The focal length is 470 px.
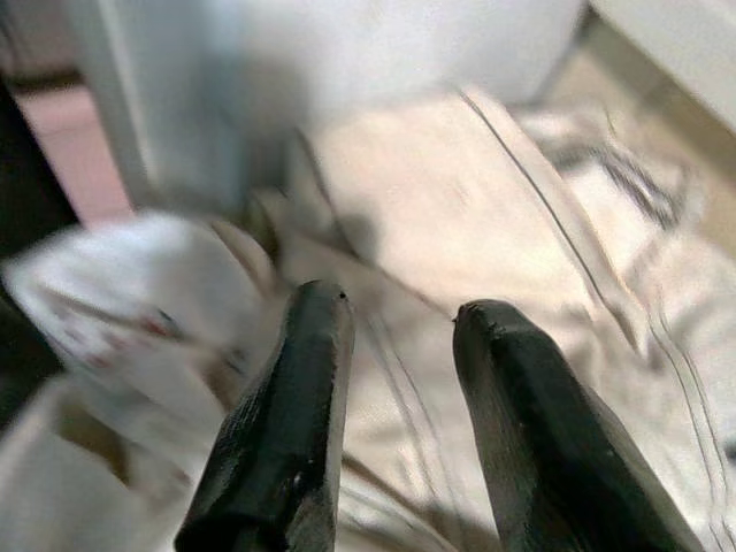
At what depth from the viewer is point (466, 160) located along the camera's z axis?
21.3 cm

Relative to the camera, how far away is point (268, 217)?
209mm

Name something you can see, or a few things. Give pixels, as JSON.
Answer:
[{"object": "white cloth", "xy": [461, 219]}]

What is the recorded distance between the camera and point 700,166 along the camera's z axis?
222 mm

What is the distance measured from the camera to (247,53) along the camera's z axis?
0.557 feet

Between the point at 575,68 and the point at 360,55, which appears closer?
the point at 360,55

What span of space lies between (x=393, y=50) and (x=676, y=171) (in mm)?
153

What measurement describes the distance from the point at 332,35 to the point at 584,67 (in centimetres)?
15.3

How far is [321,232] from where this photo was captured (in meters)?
0.199

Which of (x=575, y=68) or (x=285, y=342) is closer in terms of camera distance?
(x=285, y=342)

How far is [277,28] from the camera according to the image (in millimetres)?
166

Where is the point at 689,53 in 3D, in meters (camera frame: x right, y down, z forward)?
(0.147, -0.099, 0.213)

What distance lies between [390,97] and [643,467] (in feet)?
0.614

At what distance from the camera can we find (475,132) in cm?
22.3

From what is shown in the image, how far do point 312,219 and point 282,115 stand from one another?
45 mm

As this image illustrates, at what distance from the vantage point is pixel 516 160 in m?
0.217

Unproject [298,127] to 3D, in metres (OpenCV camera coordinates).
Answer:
(-0.031, -0.062, 0.203)

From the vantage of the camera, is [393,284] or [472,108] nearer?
[393,284]
